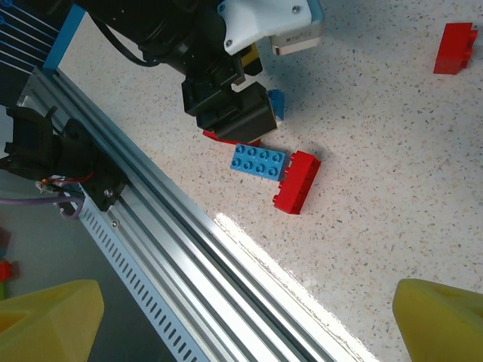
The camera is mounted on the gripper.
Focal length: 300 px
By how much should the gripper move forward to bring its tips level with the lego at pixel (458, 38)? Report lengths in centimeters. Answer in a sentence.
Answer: The forward offset of the lego at pixel (458, 38) from the gripper's fingertips along the tool axis is 21 cm.
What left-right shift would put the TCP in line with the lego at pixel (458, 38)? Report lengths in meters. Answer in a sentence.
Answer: Seen from the wrist camera, the lego at pixel (458, 38) is offset from the fingertips by 0.18 m right.
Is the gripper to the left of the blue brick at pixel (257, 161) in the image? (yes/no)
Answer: Yes
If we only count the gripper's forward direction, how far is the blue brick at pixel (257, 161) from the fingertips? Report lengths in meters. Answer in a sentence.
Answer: Only counting the approach direction, the blue brick at pixel (257, 161) is forward of the fingertip plane by 0.24 m.
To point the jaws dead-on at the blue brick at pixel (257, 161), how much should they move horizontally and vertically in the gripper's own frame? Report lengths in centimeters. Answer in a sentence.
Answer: The in-plane displacement from the gripper axis to the blue brick at pixel (257, 161) amounts to 1 cm right and 5 cm down.
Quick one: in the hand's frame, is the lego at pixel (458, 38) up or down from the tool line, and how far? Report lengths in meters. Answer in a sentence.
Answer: In the gripper's own frame, the vertical correction needed to align with the lego at pixel (458, 38) is 0.07 m up.
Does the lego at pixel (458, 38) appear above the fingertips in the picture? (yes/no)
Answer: Yes.
